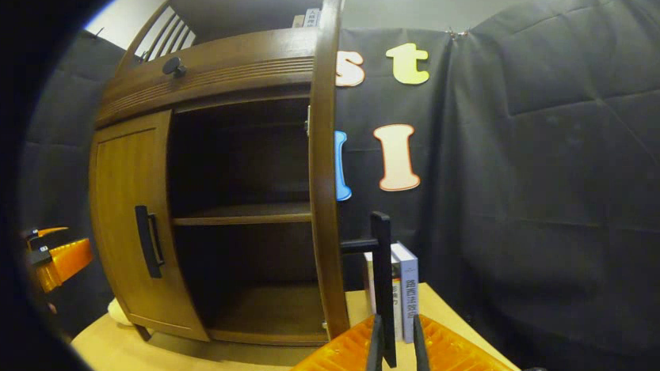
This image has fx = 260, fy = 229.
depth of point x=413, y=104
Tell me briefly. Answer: The depth is 110.8cm.
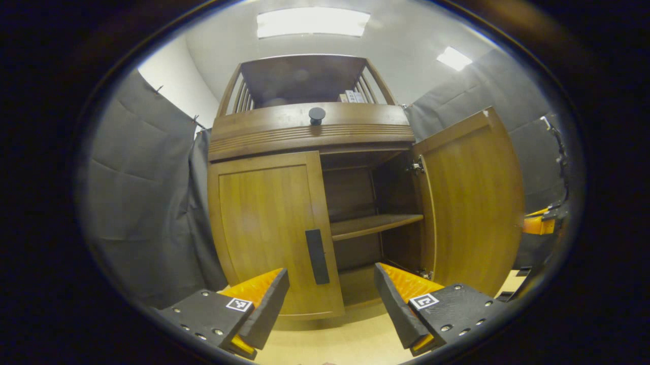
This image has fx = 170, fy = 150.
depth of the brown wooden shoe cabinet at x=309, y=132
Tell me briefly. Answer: The depth is 40.2cm.
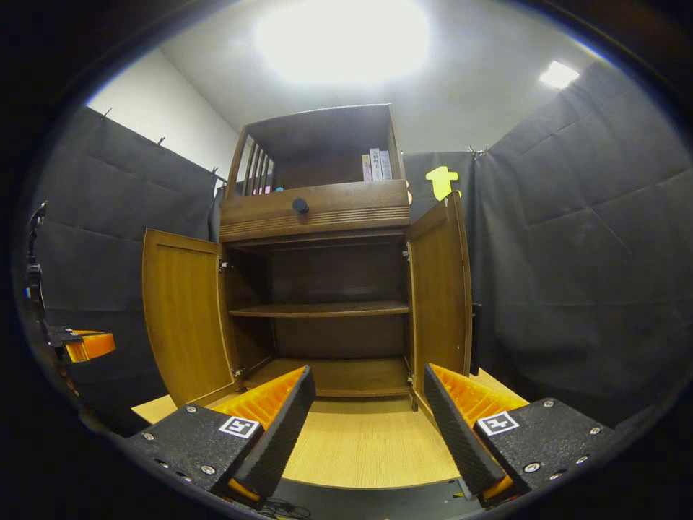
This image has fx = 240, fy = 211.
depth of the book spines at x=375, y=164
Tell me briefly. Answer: The depth is 84.9cm.
